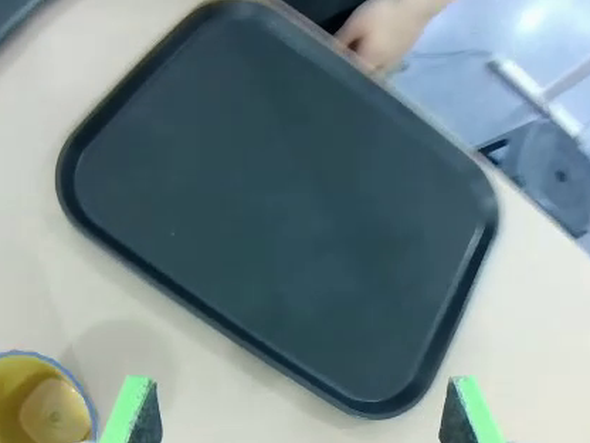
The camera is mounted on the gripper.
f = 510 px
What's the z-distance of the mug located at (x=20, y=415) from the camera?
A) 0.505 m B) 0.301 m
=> B
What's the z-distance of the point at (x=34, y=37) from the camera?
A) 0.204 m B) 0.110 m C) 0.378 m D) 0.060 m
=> C
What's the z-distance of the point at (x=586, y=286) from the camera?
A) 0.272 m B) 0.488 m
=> B
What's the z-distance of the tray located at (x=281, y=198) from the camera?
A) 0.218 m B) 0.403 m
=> B
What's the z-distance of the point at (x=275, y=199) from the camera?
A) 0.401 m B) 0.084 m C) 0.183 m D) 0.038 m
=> A
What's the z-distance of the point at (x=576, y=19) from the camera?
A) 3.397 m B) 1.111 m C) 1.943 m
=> C
